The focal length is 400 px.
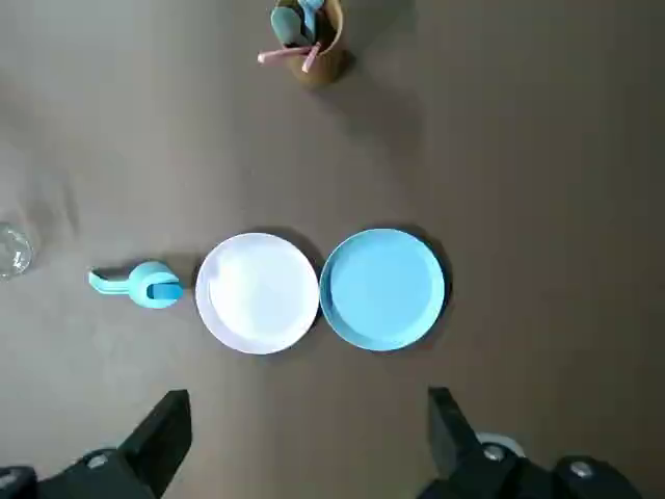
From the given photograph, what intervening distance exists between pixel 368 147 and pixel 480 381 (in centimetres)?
39.6

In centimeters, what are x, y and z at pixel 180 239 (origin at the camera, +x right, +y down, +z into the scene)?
(-23.3, -1.8, 60.9)

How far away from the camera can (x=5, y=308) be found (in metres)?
0.632

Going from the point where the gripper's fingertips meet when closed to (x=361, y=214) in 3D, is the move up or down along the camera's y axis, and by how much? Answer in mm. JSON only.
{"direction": "up", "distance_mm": 109}

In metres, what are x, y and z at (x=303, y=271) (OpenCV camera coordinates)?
(-0.044, 0.030, 0.598)

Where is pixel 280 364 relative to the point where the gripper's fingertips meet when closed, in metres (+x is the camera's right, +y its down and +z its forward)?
(-0.076, 0.122, 0.474)

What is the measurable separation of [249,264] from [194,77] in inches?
11.08

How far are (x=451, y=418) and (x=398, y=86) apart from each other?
1.759 feet

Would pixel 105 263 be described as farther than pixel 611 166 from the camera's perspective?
Yes

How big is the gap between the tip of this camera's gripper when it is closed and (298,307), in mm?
459

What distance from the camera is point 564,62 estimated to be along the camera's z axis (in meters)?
0.557

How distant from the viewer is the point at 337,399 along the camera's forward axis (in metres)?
0.634

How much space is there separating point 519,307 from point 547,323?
0.167 feet

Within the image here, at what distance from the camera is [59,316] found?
0.632m

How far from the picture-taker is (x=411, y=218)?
23.31 inches

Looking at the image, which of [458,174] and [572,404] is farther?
[572,404]

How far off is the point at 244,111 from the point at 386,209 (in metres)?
0.249

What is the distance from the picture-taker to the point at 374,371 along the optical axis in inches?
24.62

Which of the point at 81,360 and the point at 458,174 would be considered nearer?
the point at 458,174

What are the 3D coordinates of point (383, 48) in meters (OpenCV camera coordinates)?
(0.070, -0.285, 0.562)

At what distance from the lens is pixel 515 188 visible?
58.2cm

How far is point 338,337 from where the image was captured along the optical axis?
620 mm

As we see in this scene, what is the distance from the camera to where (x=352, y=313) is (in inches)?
24.00

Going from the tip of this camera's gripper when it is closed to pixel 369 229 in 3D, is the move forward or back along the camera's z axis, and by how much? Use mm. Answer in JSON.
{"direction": "forward", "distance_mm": 441}

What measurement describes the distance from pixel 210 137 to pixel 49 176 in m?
0.256
